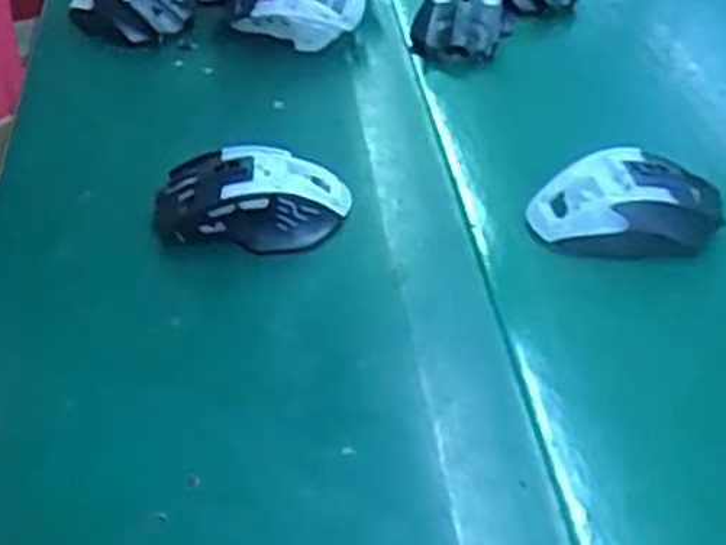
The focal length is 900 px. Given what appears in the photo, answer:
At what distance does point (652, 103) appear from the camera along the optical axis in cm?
72.4

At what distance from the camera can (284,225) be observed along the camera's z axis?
21.03 inches

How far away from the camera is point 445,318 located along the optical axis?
501 mm

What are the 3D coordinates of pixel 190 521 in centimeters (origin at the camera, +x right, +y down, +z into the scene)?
(-7.9, 11.3, 40.7)

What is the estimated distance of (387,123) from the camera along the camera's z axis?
640 millimetres

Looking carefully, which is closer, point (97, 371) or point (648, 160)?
point (97, 371)

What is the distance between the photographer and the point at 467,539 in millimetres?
397

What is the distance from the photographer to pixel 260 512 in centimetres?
41.2

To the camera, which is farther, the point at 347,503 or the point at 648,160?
the point at 648,160

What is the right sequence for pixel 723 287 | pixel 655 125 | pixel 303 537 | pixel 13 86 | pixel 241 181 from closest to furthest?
1. pixel 303 537
2. pixel 241 181
3. pixel 655 125
4. pixel 723 287
5. pixel 13 86

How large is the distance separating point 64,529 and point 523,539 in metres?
0.20

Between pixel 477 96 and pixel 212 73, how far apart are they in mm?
213

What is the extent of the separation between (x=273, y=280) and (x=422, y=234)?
10.4 cm

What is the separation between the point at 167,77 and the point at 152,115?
41mm

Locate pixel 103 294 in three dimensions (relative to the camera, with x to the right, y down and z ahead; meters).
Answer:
(-0.150, 0.013, 0.513)

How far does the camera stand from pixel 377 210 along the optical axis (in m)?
0.56

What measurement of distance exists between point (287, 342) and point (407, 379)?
70mm

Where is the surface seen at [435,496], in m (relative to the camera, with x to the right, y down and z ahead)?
(0.033, 0.102, 0.410)

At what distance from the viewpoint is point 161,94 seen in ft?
2.26

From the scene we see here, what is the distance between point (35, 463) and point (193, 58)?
38.8 centimetres

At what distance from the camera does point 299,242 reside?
535 mm

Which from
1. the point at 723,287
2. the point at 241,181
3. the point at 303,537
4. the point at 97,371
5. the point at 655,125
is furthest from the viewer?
the point at 723,287
